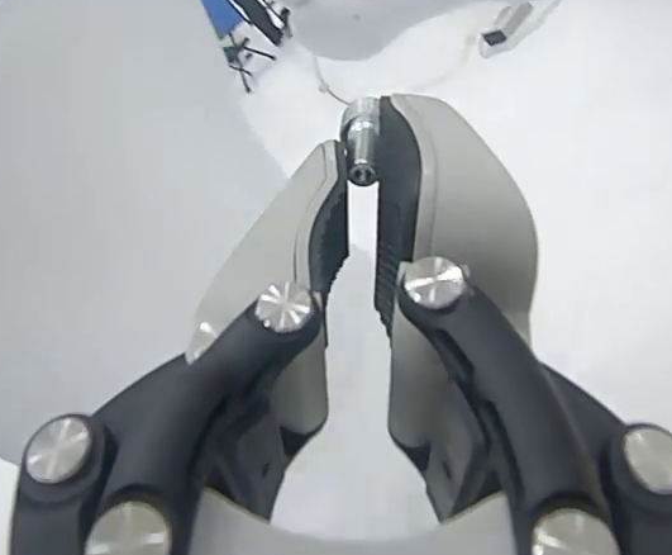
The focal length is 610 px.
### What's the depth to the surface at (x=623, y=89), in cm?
Its depth is about 180.1 cm.

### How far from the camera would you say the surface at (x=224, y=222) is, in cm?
It's roughly 30.8 cm from the lens.

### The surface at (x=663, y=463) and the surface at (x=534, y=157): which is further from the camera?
The surface at (x=534, y=157), by depth.

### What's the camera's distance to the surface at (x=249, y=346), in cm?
The surface at (x=249, y=346) sits about 8.6 cm away.

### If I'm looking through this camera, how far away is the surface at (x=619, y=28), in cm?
The camera is 199.3 cm from the surface at (x=619, y=28).

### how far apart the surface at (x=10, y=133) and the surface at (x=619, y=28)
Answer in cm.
I'd say 226.8 cm.

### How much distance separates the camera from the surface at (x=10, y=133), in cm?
Around 21.1 cm.

